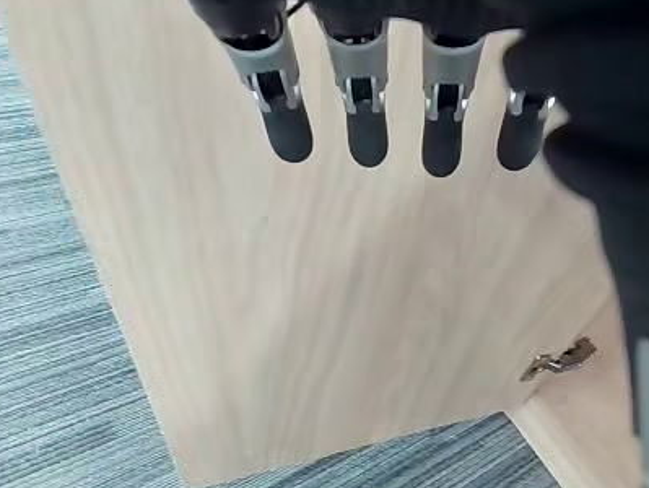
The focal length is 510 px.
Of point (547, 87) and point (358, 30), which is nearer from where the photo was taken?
point (547, 87)

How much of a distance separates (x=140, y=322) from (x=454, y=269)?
18.3 cm

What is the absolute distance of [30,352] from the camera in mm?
531

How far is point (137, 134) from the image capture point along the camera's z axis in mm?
204

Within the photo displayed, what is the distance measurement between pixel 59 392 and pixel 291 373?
0.931ft

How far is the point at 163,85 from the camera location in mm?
194

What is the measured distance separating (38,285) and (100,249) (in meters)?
0.41

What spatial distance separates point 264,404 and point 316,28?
253 millimetres

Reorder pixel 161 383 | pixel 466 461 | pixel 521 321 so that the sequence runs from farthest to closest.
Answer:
pixel 466 461 → pixel 521 321 → pixel 161 383

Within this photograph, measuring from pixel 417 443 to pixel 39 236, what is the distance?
0.49 meters

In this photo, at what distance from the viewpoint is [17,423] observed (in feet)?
1.57

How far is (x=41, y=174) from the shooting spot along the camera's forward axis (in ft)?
2.33

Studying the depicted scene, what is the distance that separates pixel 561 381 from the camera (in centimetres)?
49.6

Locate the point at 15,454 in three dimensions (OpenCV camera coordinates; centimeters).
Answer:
(-26.1, 18.1, 46.0)

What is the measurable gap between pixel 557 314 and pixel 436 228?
18.2cm

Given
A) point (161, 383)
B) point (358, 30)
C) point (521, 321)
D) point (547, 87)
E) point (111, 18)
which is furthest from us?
point (521, 321)

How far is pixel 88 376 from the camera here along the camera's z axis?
518mm

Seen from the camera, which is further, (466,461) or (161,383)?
(466,461)

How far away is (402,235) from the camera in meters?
0.28

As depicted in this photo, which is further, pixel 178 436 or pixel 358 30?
pixel 178 436

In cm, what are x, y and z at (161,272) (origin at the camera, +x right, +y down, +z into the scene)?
(-7.7, 1.4, 25.4)

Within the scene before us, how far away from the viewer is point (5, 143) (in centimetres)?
74.5

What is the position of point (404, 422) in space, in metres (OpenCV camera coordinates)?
(0.072, 0.161, 0.444)
